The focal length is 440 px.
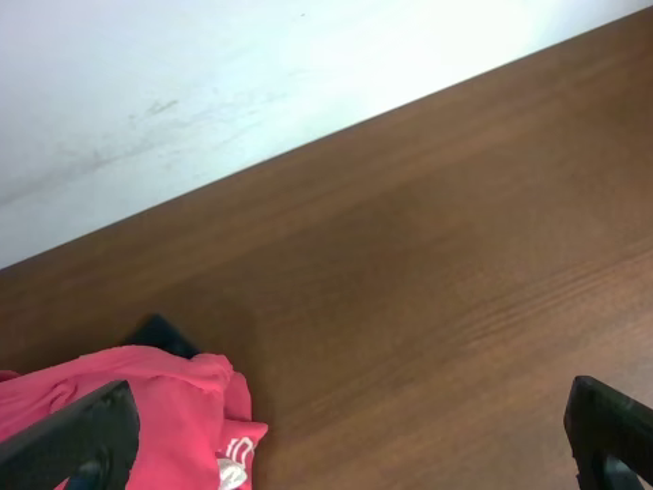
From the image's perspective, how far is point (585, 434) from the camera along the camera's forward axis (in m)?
0.08

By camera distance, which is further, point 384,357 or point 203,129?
point 203,129

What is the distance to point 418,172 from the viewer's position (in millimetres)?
699

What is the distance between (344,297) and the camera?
0.62 metres

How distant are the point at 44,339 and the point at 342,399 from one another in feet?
1.42

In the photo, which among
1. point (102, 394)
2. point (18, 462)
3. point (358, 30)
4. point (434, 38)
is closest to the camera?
point (18, 462)

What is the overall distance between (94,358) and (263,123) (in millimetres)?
396

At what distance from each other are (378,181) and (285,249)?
18.4 cm

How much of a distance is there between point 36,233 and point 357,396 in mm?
531

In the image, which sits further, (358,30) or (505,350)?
(358,30)

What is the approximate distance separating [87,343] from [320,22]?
0.54m

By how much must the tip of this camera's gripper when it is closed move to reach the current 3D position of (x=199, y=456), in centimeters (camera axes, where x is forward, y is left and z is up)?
(35.2, 13.2, -17.7)

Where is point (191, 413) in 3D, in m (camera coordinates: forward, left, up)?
(0.468, 0.140, -0.175)

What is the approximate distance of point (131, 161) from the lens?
0.65 m

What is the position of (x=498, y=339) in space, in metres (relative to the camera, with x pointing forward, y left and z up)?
(0.560, -0.224, -0.123)

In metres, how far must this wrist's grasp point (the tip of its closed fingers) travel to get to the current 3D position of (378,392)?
0.48

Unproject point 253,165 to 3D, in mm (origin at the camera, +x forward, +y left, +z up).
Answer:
(747, 120, 133)

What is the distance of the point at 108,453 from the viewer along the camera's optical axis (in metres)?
0.09

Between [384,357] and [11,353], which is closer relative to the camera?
[384,357]

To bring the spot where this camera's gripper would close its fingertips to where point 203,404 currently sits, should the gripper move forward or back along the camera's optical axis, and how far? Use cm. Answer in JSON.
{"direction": "forward", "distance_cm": 38.5}

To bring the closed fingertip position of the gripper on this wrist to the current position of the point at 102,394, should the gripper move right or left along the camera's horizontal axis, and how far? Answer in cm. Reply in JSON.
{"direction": "left", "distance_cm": 4.8}

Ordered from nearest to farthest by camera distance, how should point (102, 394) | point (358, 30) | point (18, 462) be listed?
point (18, 462) < point (102, 394) < point (358, 30)

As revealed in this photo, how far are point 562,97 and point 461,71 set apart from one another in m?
0.18

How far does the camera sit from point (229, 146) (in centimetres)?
69.2

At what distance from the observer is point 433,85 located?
2.486ft

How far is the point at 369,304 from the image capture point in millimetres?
607

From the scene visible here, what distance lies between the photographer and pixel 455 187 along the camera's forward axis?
26.67 inches
